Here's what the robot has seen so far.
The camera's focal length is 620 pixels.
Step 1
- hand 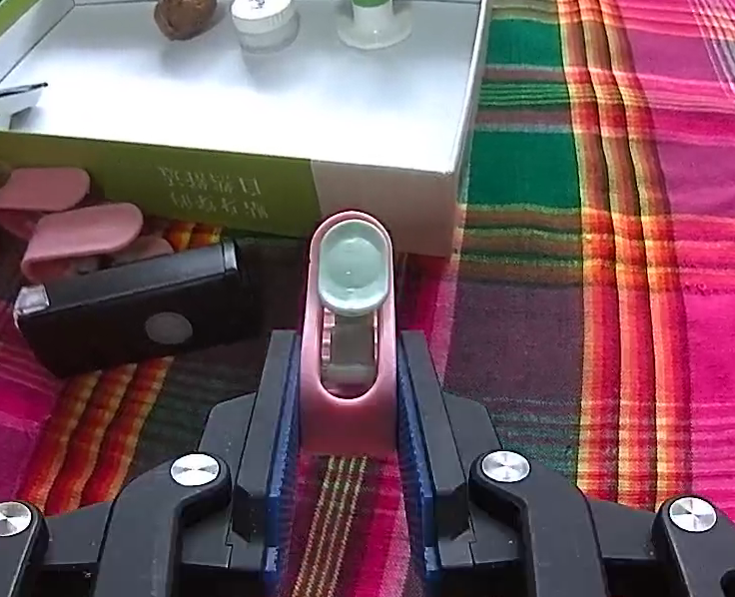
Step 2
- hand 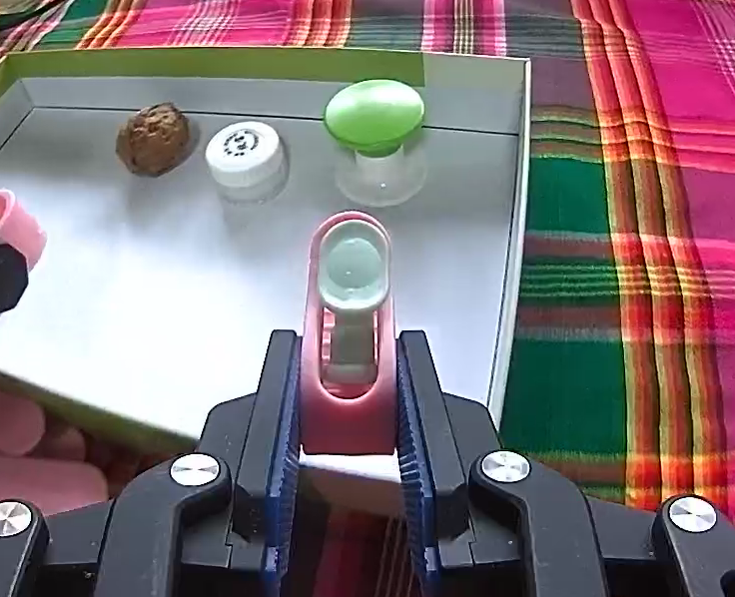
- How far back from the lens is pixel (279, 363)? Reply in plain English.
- About 0.109 m from the camera.
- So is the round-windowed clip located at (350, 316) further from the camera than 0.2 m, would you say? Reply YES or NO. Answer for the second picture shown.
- NO.
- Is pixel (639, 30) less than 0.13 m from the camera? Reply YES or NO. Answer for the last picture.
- NO.
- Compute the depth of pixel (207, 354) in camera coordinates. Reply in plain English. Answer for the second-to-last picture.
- It's about 0.171 m away.
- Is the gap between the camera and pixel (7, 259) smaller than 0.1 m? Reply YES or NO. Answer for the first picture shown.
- NO.
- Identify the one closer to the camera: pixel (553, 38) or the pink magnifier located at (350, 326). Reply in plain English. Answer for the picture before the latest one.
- The pink magnifier located at (350, 326), I think.
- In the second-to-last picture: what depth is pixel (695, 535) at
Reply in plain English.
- Somewhere near 0.068 m.
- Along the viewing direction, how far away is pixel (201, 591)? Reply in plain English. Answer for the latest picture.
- Looks like 0.071 m.
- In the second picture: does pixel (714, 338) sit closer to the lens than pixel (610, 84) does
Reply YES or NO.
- YES.
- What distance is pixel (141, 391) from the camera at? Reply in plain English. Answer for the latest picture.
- About 0.179 m from the camera.
